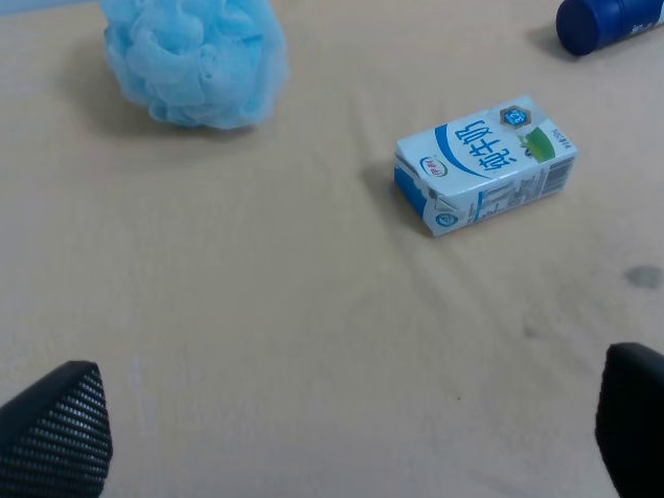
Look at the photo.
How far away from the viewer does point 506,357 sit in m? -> 0.394
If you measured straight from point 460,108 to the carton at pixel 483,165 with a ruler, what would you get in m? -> 0.110
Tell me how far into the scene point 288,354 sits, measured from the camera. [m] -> 0.401
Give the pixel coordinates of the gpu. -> Gpu not found.
